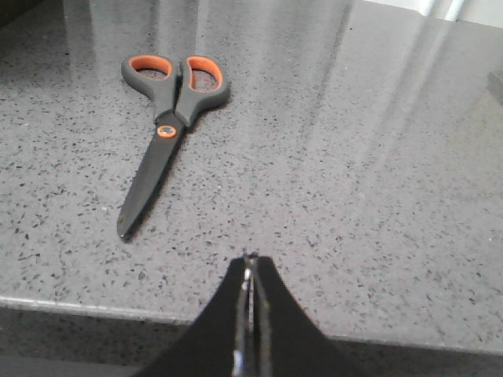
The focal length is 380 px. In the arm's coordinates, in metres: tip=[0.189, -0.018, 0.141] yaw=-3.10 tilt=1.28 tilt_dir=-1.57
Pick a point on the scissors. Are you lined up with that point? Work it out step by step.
Scissors: at (178, 101)
Where the gripper would land, going straight down: (244, 352)
Offset right in the picture ≈ -0.045 m
Offset up in the picture ≈ 0.162 m
Picture right, in the arm's axes = (cos(yaw), sin(yaw)) = (cos(-3.10), sin(-3.10)) = (-0.999, -0.042)
Picture up, in the arm's axes = (-sin(yaw), cos(yaw)) = (0.042, -0.999)
Move = offset right * picture right + offset up * picture up = -0.045 * (-0.999, -0.042) + 0.162 * (0.042, -0.999) = (0.052, -0.160) m
Target = tip + move = (0.189, -0.018) + (0.052, -0.160) = (0.241, -0.178) m
Distance to move = sqrt(0.052^2 + (-0.160)^2) = 0.168 m
Lined up (within 0.02 m)? 0.168 >= 0.02, so no
